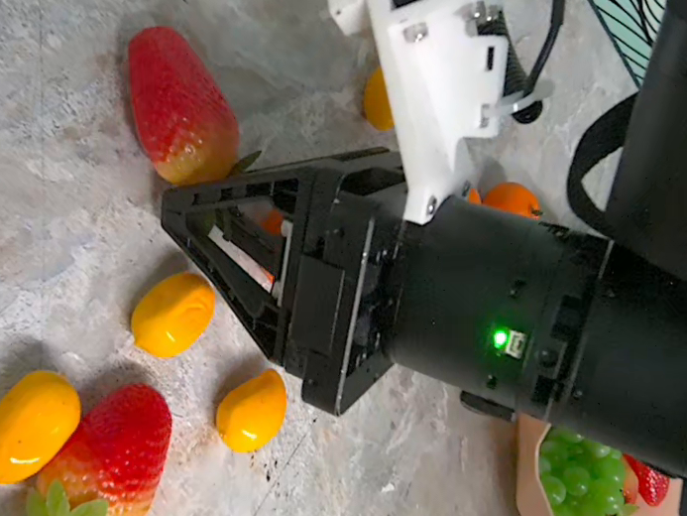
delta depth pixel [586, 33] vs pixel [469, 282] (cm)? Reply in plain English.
Roughly 40.3cm farther from the camera.
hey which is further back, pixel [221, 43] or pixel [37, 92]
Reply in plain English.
Pixel [221, 43].
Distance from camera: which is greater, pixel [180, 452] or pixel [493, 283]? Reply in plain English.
Pixel [180, 452] is further away.
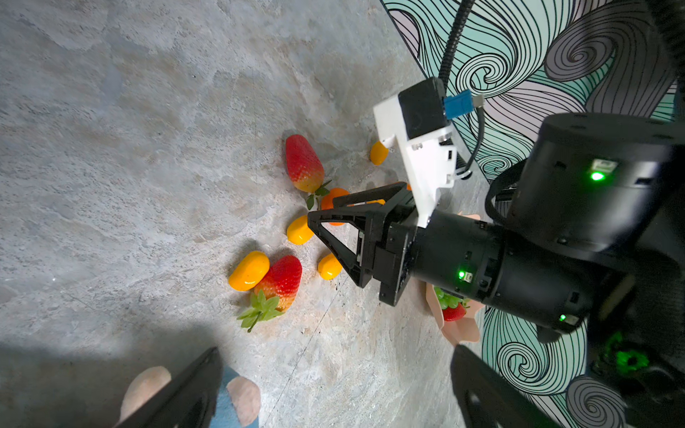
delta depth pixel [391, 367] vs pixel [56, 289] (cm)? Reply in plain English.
Roughly 24.1cm farther from the camera.
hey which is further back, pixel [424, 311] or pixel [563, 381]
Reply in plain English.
Pixel [563, 381].
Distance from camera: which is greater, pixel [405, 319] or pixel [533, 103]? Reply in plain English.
Pixel [533, 103] is further away.
